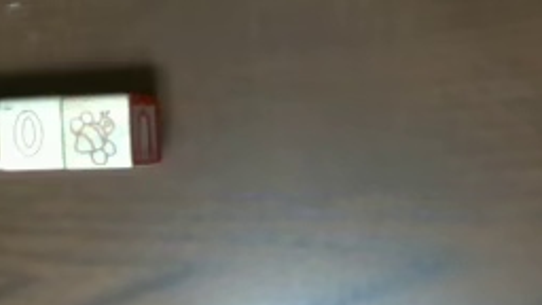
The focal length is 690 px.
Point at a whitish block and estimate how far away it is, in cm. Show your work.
Location: (28, 115)
Opposite edges: (28, 101), (32, 168)
Apparent size = √((32 − 28)² + (168 − 101)²) = 67 px
True size ≈ 2.8 cm
Distance from the camera = focal length × true size ÷ apparent size = 690 × 2.8 ÷ 67 = 28.8 cm
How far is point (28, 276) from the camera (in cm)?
32.2
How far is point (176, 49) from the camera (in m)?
0.30
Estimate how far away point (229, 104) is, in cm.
29.8
